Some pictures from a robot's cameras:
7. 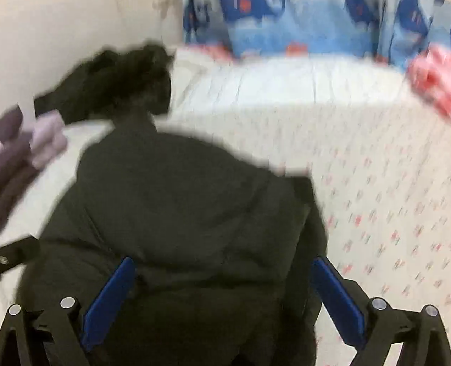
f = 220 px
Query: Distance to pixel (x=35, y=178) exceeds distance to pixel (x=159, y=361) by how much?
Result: approx. 0.259 metres
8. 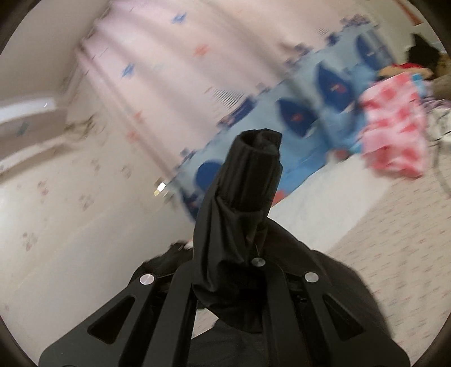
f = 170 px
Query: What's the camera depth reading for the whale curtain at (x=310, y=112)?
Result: approx. 0.593 metres
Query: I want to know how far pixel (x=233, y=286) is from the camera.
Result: approx. 0.065 metres
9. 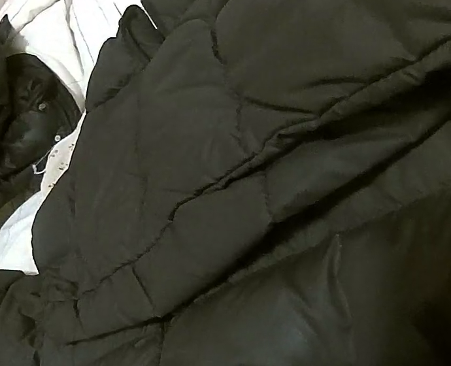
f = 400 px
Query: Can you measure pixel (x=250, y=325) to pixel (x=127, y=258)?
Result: approx. 0.119 metres
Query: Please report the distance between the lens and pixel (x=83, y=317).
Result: approx. 0.269 metres
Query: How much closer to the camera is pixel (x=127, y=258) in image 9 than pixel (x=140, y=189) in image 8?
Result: 0.896 metres
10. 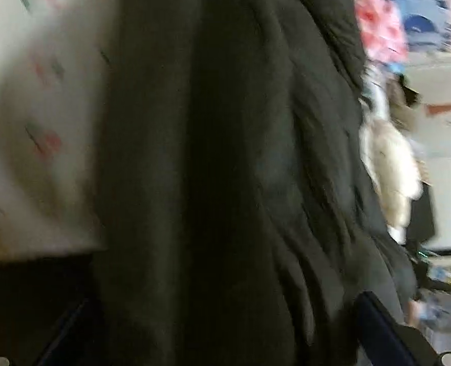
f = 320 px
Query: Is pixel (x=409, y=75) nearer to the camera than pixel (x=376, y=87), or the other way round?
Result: pixel (x=376, y=87)
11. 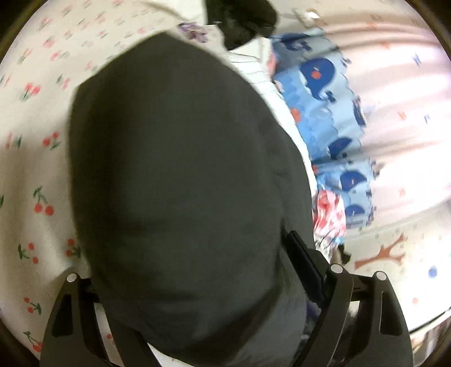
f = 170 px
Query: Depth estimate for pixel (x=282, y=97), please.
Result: approx. 0.864 metres
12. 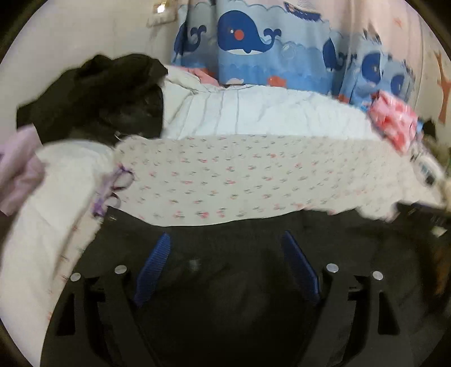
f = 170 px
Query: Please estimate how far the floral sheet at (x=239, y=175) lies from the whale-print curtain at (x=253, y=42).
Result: approx. 0.671 metres
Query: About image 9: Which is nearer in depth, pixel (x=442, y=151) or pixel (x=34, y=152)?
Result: pixel (x=442, y=151)
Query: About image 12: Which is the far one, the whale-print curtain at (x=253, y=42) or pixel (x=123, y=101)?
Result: the whale-print curtain at (x=253, y=42)
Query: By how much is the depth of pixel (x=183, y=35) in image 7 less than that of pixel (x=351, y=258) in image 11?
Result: 0.465 metres
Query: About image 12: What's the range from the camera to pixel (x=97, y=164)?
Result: approx. 0.288 metres
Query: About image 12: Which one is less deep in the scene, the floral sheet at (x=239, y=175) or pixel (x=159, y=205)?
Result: pixel (x=159, y=205)
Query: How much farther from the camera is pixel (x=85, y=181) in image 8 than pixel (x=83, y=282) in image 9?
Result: 0.758 metres
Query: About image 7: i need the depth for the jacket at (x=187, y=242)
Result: approx. 0.126 metres
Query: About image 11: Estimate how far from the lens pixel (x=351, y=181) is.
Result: approx. 0.949 metres
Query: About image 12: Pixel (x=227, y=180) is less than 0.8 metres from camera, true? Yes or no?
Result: yes
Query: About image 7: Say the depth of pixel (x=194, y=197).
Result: approx. 0.140 metres
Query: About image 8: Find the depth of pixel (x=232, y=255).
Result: approx. 0.067 metres
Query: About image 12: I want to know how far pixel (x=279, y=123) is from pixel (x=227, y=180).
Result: approx. 0.291 metres
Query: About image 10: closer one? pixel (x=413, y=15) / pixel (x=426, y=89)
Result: pixel (x=413, y=15)
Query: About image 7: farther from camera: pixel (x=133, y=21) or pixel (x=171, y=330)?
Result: pixel (x=133, y=21)
